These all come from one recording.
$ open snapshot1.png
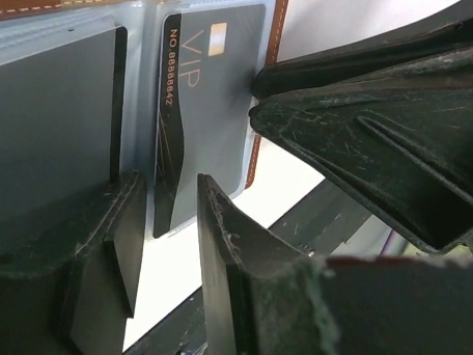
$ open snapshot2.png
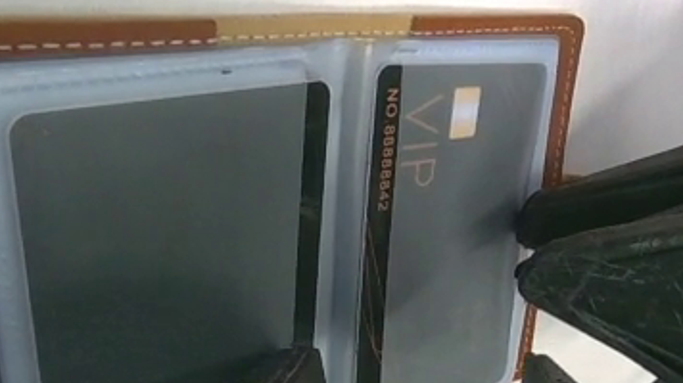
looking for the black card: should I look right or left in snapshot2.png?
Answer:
right
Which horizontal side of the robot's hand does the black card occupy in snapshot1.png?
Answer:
left
